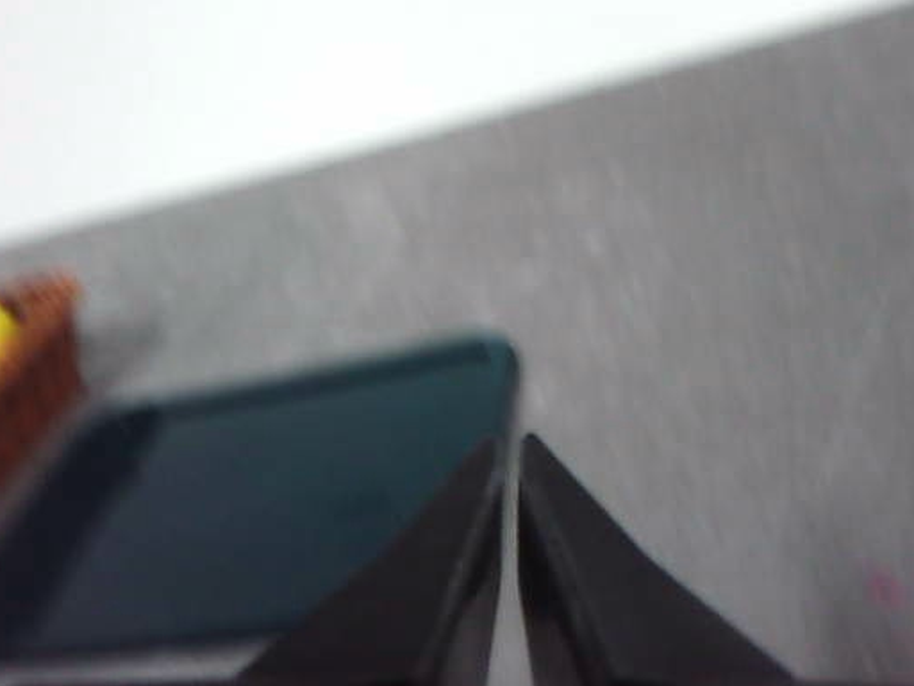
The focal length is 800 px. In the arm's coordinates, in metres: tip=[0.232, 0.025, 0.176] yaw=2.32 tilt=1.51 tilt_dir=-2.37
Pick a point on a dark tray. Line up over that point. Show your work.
Dark tray: at (224, 511)
Going straight down, the gripper lands: below the picture
Error right in the picture: about -0.185 m
Error up in the picture: about 0.194 m
Picture right, in the arm's axes = (cos(yaw), sin(yaw)) = (cos(2.32), sin(2.32)) = (-0.681, 0.732)
Picture up, in the arm's axes = (-sin(yaw), cos(yaw)) = (-0.732, -0.681)
Move = error right * picture right + error up * picture up = -0.185 * (-0.681, 0.732) + 0.194 * (-0.732, -0.681) = (-0.016, -0.268) m
New position = tip + move = (0.232, 0.025) + (-0.016, -0.268) = (0.216, -0.243) m
Distance to move = sqrt((-0.016)^2 + (-0.268)^2) = 0.268 m
Lined up before the move (within 0.02 m)? 0.268 >= 0.02, so no
